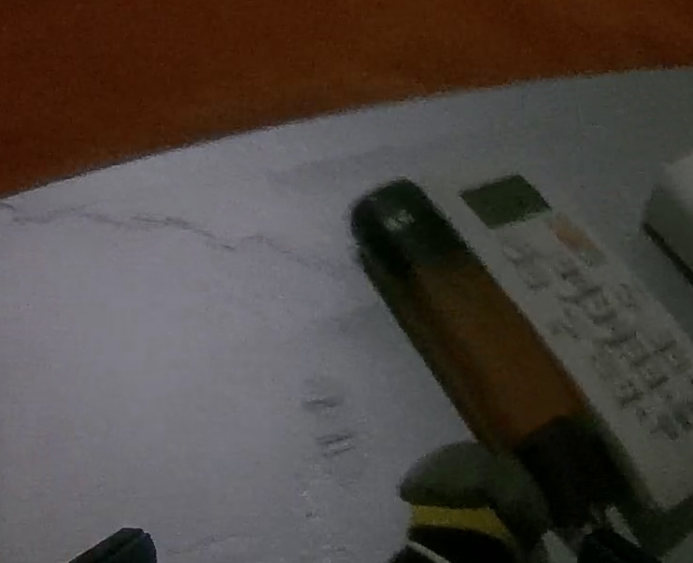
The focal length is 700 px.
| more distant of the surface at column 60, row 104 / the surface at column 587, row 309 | surface at column 60, row 104 |
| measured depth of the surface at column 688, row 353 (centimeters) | 18.9 |
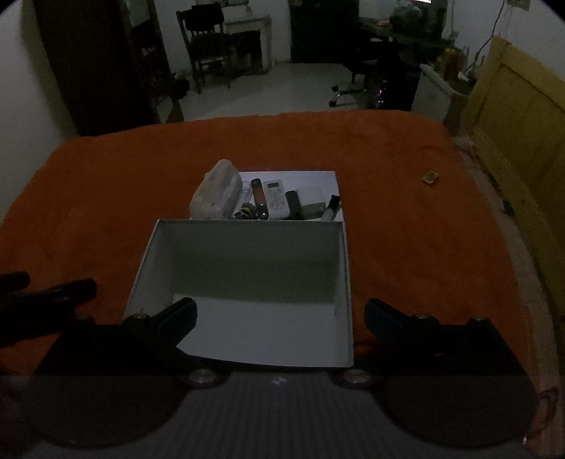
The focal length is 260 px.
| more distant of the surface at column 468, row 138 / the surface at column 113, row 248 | surface at column 468, row 138 |
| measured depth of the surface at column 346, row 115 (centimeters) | 94.1 |
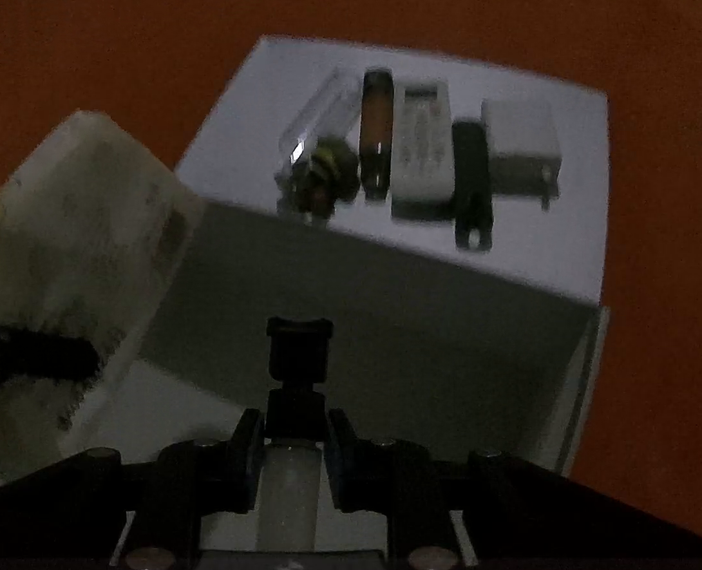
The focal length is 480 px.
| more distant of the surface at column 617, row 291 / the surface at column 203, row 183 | surface at column 203, row 183 |
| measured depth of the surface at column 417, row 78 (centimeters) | 41.1 |
